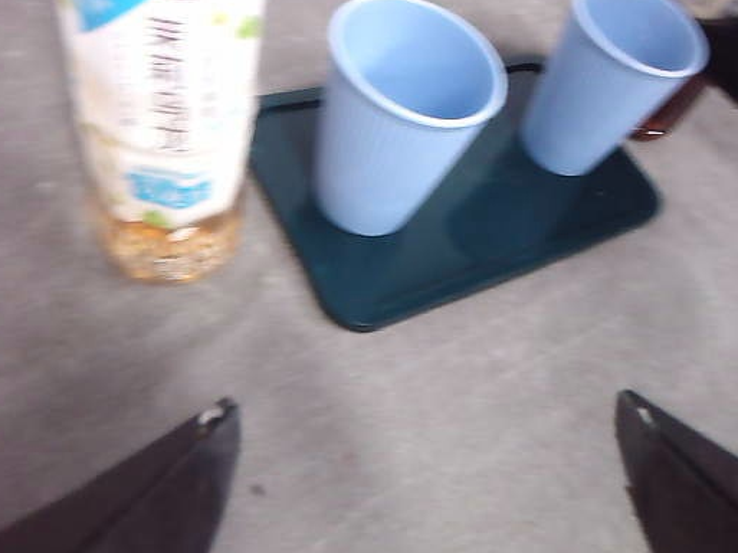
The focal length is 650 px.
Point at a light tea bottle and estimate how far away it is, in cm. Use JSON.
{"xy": [160, 85], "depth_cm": 21.3}
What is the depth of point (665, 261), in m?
0.44
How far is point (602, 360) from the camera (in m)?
0.38
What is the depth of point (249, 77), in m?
0.23
